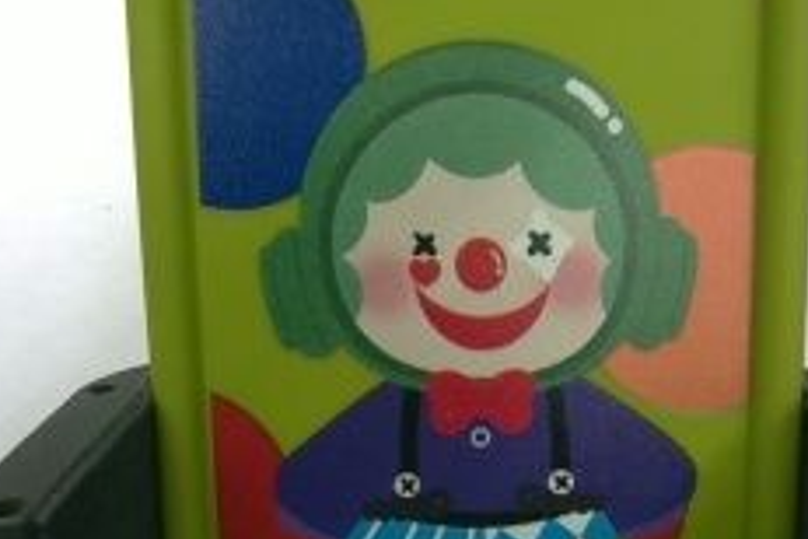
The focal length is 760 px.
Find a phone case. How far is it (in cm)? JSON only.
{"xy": [473, 124], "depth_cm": 7.3}
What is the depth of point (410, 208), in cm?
7.5
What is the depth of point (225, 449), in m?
0.079
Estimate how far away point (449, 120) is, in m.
0.073
